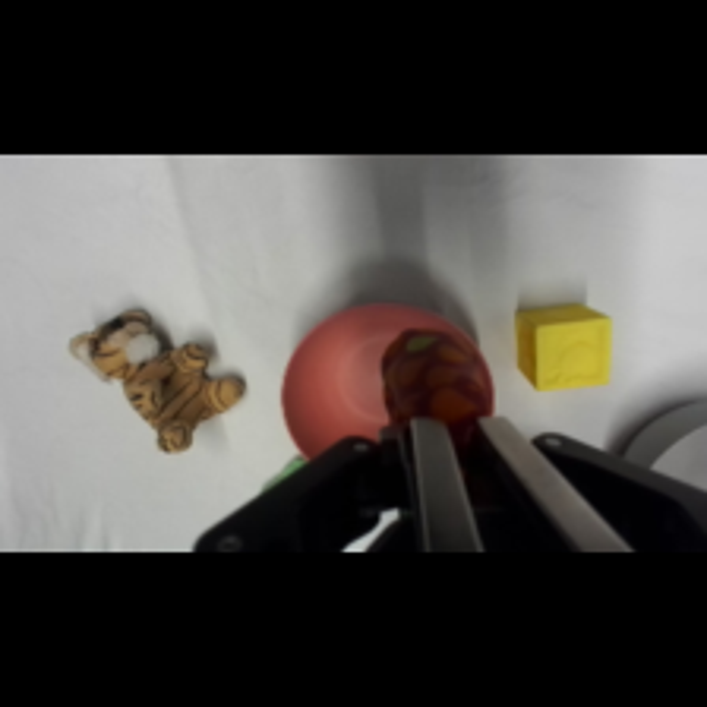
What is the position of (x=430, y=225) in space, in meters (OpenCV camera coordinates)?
(0.064, -0.113, 0.324)

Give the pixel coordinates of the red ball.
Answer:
(433,383)

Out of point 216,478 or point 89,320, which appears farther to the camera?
point 216,478

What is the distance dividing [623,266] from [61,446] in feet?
1.940

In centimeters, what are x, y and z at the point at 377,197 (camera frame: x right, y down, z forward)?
(1.9, -13.6, 32.0)

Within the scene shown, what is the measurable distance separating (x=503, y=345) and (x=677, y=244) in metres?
0.157

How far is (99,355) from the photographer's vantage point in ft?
1.091

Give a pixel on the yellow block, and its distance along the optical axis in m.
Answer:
[563, 345], 0.301 m

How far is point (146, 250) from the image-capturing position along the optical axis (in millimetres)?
349

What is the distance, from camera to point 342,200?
0.323 m

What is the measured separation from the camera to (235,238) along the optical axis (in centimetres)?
33.9

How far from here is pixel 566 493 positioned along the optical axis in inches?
3.21

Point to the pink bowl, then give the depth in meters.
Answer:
[339, 386], 0.368 meters

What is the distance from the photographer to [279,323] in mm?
362

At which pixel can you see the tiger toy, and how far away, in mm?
(159, 380), 322 mm

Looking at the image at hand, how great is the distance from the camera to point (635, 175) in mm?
301

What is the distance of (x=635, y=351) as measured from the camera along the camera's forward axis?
1.132 feet

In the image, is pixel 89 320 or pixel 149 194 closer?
pixel 149 194

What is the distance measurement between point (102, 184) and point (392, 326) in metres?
0.282

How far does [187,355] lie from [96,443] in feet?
0.612

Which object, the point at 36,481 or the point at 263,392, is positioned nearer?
the point at 263,392
